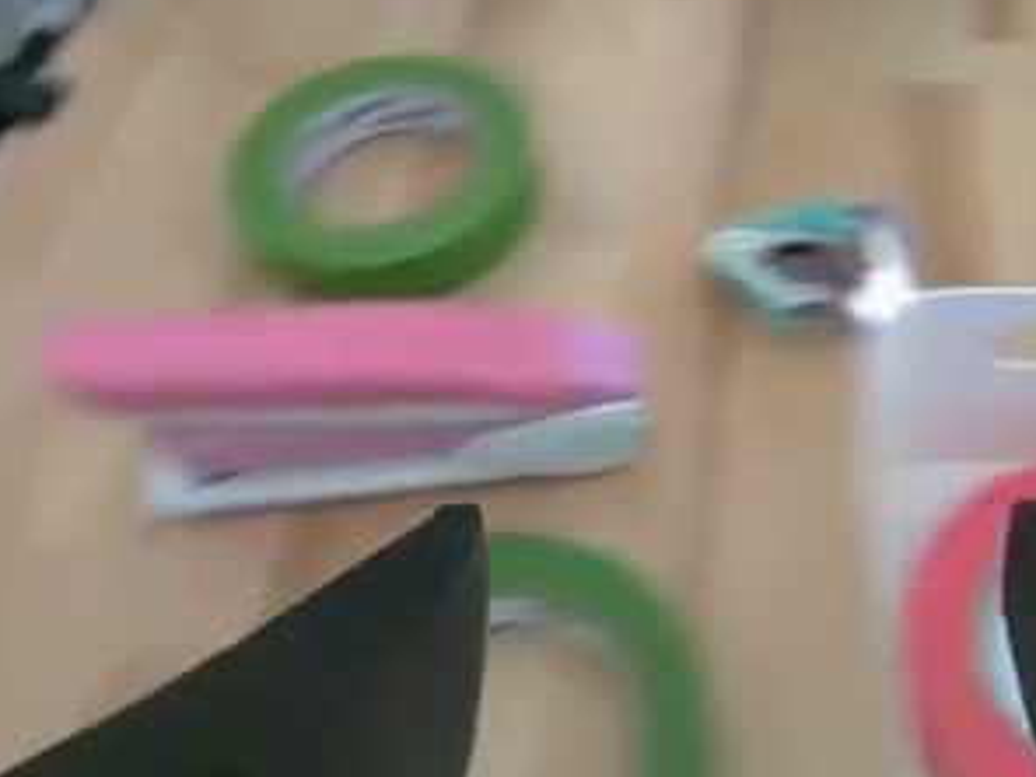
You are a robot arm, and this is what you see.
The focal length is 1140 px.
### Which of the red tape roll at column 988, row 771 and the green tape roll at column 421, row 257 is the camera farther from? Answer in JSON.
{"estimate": "green tape roll"}

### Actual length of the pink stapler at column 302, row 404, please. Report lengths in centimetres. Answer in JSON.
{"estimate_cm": 14.8}

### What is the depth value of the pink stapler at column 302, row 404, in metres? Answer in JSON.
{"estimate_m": 0.333}

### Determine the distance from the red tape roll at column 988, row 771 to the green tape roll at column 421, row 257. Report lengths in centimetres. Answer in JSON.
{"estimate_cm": 25.3}

